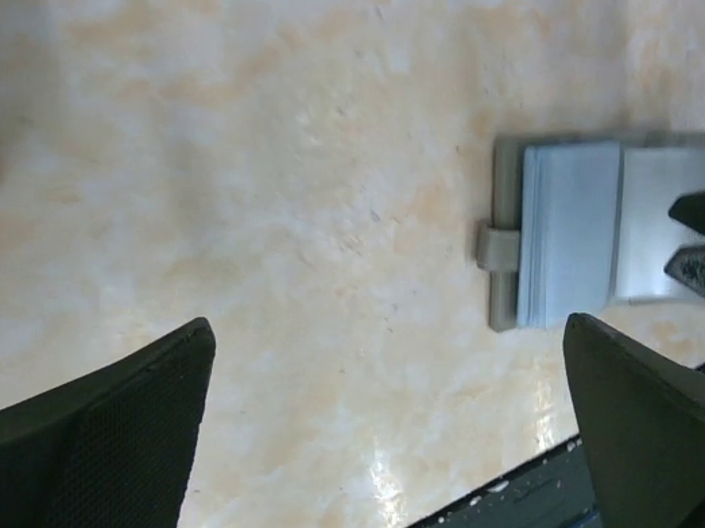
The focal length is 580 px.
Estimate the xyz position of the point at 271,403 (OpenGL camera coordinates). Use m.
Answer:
(-0.036, -0.064, -0.271)

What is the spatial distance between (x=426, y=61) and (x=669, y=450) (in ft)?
0.70

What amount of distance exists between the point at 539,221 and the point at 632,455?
202 mm

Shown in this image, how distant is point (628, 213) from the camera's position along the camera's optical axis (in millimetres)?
318

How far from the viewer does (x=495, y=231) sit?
0.945 ft

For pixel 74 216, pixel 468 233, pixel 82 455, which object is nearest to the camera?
pixel 82 455

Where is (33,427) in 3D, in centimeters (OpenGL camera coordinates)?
(-4.4, -2.2, -8.3)

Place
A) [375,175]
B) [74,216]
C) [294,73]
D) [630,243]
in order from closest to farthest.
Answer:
[74,216] < [294,73] < [375,175] < [630,243]

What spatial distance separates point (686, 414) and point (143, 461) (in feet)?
0.30

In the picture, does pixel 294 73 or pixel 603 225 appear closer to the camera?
pixel 294 73

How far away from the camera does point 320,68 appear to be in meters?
0.24

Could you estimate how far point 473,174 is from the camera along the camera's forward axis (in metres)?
0.29

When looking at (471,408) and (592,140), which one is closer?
(592,140)

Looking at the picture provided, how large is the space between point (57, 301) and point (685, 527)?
0.21m

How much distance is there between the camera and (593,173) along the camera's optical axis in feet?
0.99

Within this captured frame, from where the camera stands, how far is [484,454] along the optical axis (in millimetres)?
337

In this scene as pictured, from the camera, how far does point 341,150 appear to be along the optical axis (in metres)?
0.26

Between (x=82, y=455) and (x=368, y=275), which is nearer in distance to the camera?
(x=82, y=455)

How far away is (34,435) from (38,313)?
16.0cm

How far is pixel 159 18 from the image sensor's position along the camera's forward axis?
0.22 m

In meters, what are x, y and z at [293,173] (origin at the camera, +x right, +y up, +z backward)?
(-0.025, 0.039, -0.250)

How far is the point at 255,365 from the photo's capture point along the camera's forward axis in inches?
10.38

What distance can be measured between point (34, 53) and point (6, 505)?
0.587ft
